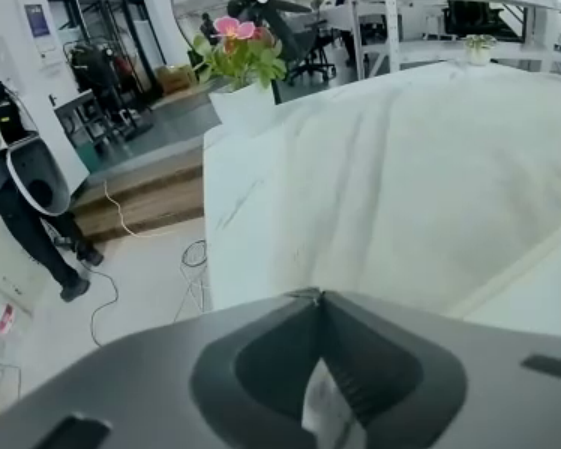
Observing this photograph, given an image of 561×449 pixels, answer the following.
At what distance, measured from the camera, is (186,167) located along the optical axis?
63.77 inches

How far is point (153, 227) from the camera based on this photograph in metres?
1.536

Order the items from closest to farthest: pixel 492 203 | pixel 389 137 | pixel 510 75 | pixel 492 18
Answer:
1. pixel 492 203
2. pixel 389 137
3. pixel 510 75
4. pixel 492 18

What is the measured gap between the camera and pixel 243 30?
0.224 meters

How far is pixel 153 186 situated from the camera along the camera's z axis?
5.537 feet

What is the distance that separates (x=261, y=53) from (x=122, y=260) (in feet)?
5.294

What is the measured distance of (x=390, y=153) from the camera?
0.191 m

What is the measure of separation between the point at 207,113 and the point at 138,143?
0.859 meters

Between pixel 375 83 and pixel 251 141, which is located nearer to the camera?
pixel 251 141

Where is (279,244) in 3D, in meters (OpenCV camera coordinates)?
(-0.001, 0.013, 0.156)

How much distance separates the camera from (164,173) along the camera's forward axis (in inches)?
65.53

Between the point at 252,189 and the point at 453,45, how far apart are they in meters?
1.734

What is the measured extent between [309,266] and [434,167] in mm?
137

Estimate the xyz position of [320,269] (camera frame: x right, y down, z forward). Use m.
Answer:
(0.023, 0.027, 0.133)

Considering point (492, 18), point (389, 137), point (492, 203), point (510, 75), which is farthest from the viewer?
point (492, 18)

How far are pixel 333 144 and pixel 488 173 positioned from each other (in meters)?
0.153

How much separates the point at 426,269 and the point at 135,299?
1.405 meters

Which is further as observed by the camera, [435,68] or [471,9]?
[471,9]

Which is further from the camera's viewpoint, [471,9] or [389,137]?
[471,9]

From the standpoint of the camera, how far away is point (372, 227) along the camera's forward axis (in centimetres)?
14.6

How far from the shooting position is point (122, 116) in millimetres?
2922

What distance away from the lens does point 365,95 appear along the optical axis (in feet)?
1.036

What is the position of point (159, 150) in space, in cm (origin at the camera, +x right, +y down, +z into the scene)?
(-113.9, -64.1, 195.6)
